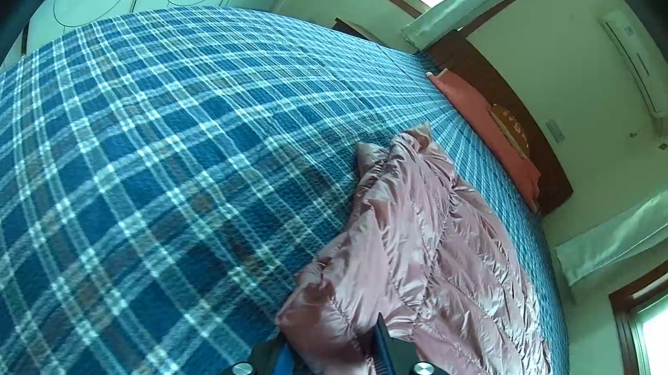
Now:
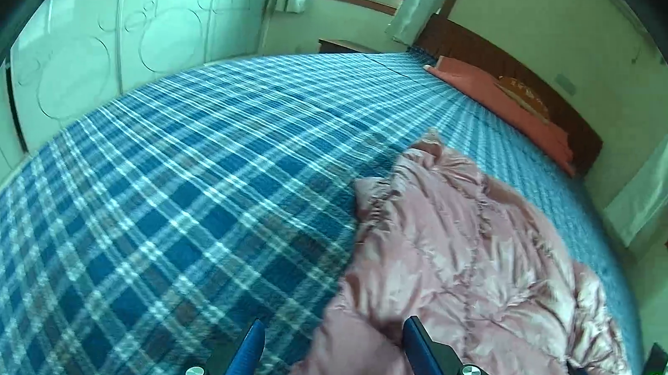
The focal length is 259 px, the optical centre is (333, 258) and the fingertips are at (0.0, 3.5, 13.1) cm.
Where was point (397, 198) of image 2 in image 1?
[400, 160]
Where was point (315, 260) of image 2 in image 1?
[320, 192]
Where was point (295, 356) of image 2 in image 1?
[294, 264]
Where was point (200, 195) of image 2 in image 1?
[230, 111]
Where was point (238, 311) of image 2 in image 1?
[251, 214]
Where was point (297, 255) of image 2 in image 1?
[306, 184]
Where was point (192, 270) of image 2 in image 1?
[214, 169]
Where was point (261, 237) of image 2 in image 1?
[280, 160]
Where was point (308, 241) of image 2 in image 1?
[317, 176]
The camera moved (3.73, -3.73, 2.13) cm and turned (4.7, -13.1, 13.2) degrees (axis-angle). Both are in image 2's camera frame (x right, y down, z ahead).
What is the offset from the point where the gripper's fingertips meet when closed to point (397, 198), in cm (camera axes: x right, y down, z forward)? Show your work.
In image 1: (400, 160)
Lens distortion: small
Corrected for the turn = (400, 160) rotated by (-4.7, 13.1, -13.2) degrees = (441, 157)
Shift in x = 441 - 397 = 44 px
Pixels from centre = 441 - 333 = 108 px
Depth = (focal length * move right - pixels from centre * move ahead) / shift = (259 * 3.73 - 108 * 2.13) / 44 = (966.07 - 230.04) / 44 = 736.03 / 44 = 16.7 cm
Right of the camera ~ 4.3 cm
Down from the camera ~ -4.0 cm
From the fingertips = (right, down, depth) - fingertips = (4.3, -4.0, 16.7) - (0.0, 3.5, 13.1) = (4.3, -7.5, 3.6) cm
Is that point where the fingertips would close? no
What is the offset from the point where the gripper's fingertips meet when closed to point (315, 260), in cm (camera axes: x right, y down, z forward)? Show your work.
In image 1: (320, 192)
Lens distortion: small
Corrected for the turn = (320, 192) rotated by (-4.7, 13.1, -13.2) degrees = (367, 212)
Shift in x = 367 - 315 = 52 px
Pixels from centre = 367 - 333 = 34 px
Depth = (focal length * move right - pixels from centre * move ahead) / shift = (259 * 3.73 - 34 * 2.13) / 52 = (966.07 - 72.42) / 52 = 893.65 / 52 = 17.2 cm
Right of the camera = (x - centre x) * depth / focal length = (315 - 333) * 17.2 / 259 = -1.2 cm
Down from the camera = (y - centre y) * depth / focal length = (260 - 258) * 17.2 / 259 = 0.1 cm
From the fingertips = (right, down, depth) - fingertips = (-1.2, 0.1, 17.2) - (0.0, 3.5, 13.1) = (-1.2, -3.4, 4.1) cm
Is that point where the fingertips would close? no
